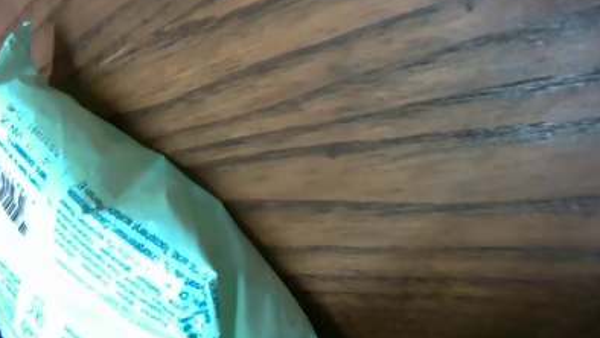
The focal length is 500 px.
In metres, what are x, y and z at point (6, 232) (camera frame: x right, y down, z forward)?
(-0.068, 0.015, 0.108)

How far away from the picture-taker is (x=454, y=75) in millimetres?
71

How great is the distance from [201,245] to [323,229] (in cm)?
2.2

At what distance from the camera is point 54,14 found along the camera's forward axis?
0.377ft

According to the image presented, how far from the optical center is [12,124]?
0.10 m

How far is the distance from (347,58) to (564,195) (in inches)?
1.41

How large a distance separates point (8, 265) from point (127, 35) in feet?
0.20

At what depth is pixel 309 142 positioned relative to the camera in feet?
0.28

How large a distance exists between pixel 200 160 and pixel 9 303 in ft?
0.20

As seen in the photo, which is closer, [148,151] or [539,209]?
[539,209]

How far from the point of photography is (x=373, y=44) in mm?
76

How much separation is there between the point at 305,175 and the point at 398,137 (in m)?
0.02

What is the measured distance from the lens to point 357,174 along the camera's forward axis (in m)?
0.08

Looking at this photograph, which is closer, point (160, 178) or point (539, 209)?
point (539, 209)

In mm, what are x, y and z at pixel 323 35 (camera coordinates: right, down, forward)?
(4, -21, 80)

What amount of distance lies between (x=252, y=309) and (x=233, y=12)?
0.05m

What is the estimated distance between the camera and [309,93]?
8.4 cm

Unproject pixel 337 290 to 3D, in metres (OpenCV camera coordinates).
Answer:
(0.007, 0.023, 0.092)

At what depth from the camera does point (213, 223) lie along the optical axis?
9.0 centimetres

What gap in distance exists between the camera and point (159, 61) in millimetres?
100

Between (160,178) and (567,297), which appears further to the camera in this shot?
(160,178)
